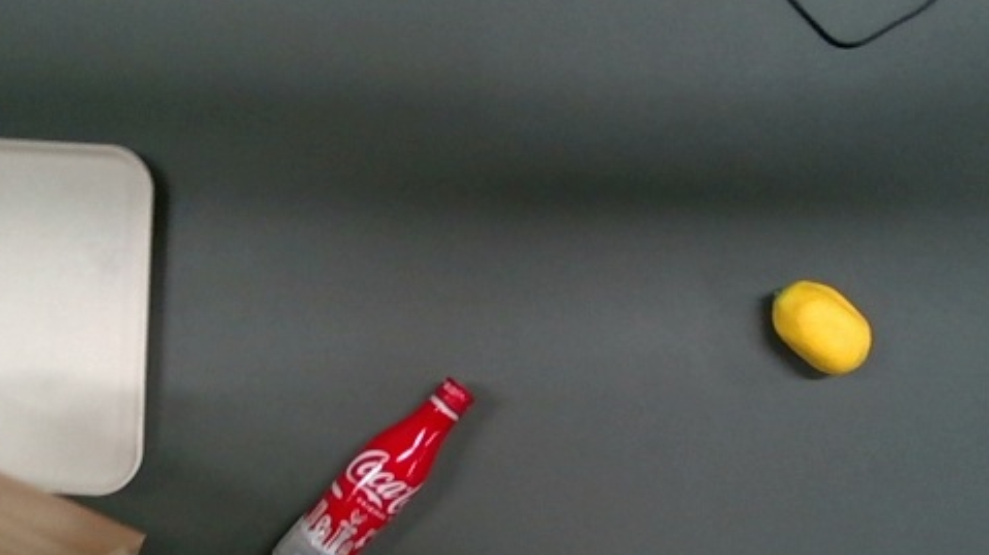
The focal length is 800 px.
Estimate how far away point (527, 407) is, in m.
0.626
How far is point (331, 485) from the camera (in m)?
0.596
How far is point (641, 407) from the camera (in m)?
0.629
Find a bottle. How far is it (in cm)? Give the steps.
Location: (385, 475)
Endpoints: (351, 461), (401, 506)
Span in pixels = sqrt((401 - 351)**2 + (506 - 461)**2) = 67 px
Real span ~ 5.0 cm
Depth = focal length * real span / span in pixels = 800 * 5.0 / 67 = 59.7 cm
